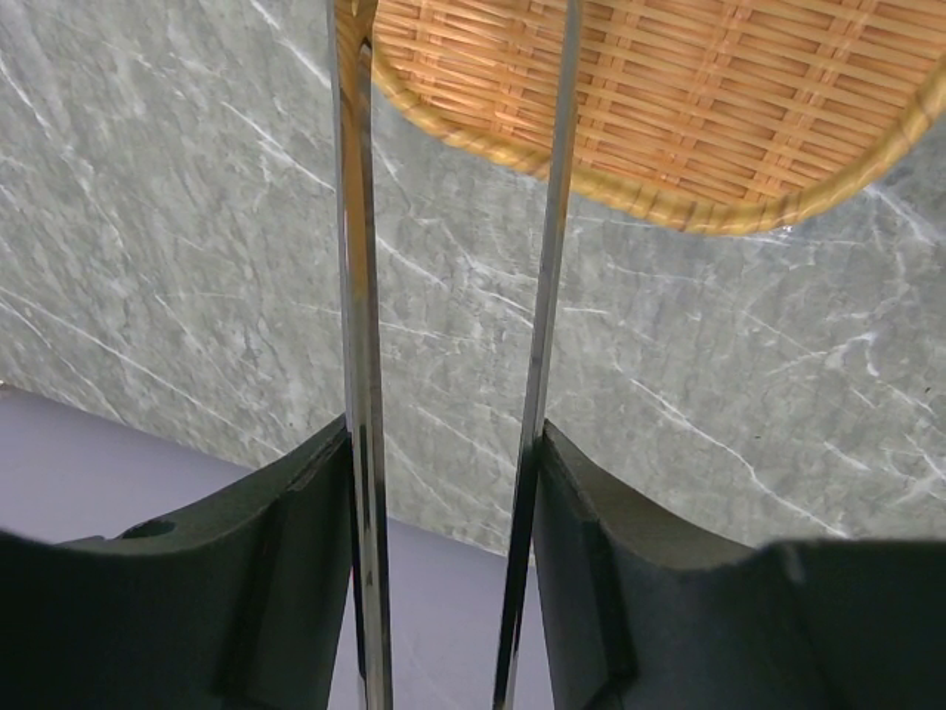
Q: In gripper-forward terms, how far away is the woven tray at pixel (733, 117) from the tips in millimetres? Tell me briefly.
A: Roughly 106 mm ahead of the tips.
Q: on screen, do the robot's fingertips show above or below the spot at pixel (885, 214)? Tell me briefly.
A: The robot's fingertips appear below the spot at pixel (885, 214) in the photo.
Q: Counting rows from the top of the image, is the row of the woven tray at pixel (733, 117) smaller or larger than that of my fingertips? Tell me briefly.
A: The row number is smaller for the woven tray at pixel (733, 117).
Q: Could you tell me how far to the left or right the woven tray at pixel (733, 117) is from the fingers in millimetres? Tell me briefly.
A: 93 mm right, roughly.
